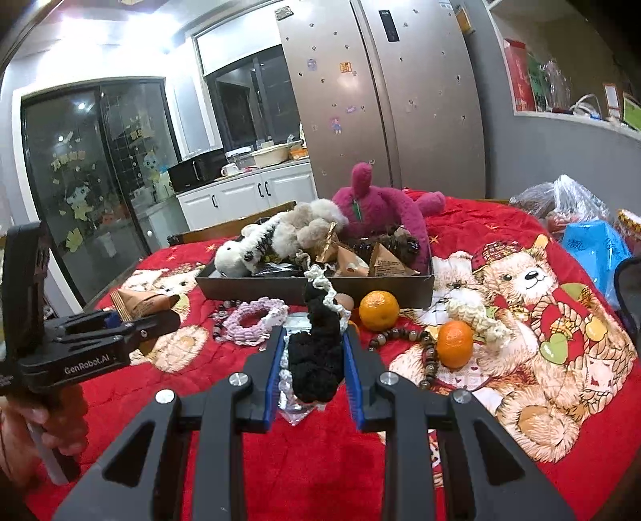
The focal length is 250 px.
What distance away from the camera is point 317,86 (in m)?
0.93

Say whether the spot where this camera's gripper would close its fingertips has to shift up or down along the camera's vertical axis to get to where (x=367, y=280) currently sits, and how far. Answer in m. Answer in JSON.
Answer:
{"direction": "up", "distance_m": 0.024}

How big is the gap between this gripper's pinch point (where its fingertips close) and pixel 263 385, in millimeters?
59

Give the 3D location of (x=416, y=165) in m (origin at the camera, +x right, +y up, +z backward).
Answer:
(0.489, 0.490, -1.029)

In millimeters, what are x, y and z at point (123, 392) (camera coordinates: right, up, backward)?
(-229, -149, -200)

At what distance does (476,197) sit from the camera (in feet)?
3.33

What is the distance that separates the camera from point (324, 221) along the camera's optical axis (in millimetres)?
287

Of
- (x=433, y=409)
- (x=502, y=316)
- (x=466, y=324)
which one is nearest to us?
(x=433, y=409)

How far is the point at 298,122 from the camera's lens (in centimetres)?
178.5

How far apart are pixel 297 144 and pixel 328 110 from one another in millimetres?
758

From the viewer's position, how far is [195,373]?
0.22m

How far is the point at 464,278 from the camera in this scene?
0.849 feet

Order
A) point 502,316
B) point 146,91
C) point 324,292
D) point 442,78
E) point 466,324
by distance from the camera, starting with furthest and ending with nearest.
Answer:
point 146,91
point 442,78
point 502,316
point 466,324
point 324,292

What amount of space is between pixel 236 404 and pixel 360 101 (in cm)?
120.9

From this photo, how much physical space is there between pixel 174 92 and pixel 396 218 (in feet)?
8.61

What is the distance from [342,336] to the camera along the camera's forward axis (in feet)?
0.35

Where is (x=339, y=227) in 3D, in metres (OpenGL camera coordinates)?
(0.033, 0.053, -0.320)

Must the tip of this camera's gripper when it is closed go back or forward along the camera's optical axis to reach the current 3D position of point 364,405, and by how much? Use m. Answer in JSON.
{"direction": "back", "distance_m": 0.064}

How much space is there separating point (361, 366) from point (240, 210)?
6.311 feet

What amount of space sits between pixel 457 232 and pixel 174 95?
266.6cm

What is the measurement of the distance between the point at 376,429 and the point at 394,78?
123.4 centimetres

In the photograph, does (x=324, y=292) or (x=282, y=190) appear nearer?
(x=324, y=292)

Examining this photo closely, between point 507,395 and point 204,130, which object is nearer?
point 507,395

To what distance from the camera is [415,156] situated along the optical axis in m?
1.01

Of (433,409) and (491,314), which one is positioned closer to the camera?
(433,409)

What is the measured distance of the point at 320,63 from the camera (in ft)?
2.81

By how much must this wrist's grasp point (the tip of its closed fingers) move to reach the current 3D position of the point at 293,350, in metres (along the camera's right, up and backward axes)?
(-0.010, 0.001, 0.026)
